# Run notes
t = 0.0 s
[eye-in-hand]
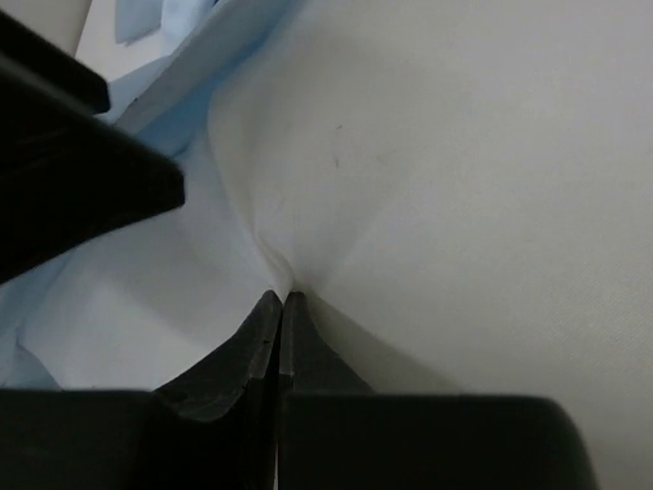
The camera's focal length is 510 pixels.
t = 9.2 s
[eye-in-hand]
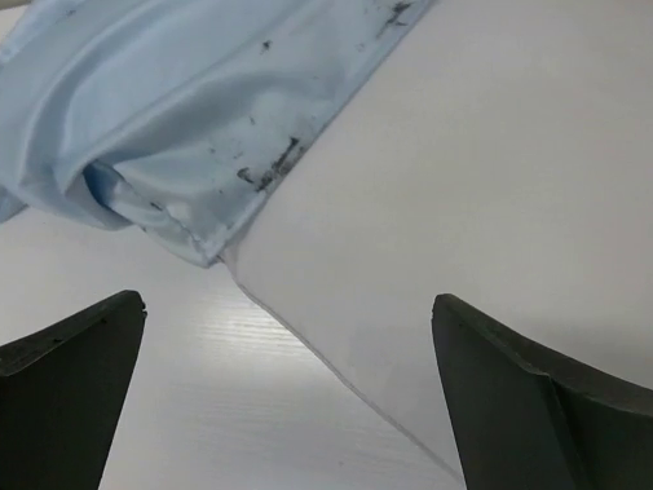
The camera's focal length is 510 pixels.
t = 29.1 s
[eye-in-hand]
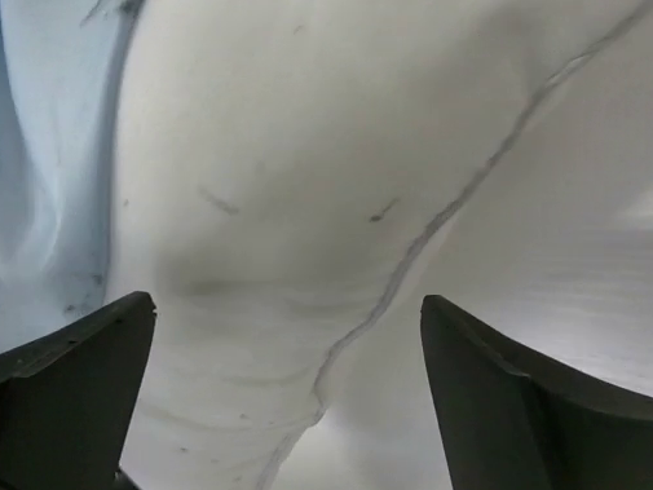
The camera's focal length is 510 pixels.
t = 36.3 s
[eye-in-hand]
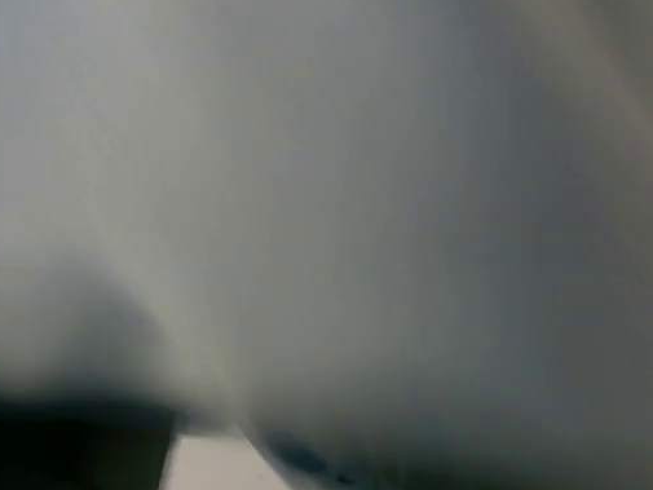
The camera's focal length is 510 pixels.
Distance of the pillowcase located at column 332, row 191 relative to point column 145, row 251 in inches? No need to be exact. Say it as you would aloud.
Five inches.
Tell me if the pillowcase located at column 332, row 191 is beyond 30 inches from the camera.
No.
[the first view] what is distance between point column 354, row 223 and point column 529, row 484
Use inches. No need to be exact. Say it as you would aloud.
Four inches.
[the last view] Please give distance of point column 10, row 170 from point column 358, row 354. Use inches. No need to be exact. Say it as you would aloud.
Eleven inches.
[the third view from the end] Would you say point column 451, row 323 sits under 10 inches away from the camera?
Yes.
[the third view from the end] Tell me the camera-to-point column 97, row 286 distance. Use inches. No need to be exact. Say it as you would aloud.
Twenty-one inches.
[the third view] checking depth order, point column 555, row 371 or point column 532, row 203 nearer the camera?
Point column 555, row 371.
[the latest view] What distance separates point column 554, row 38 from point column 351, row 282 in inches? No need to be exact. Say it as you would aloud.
Six inches.
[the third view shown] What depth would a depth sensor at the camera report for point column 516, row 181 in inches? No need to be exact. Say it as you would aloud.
Ten inches.
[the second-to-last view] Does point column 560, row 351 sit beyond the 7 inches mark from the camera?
Yes.
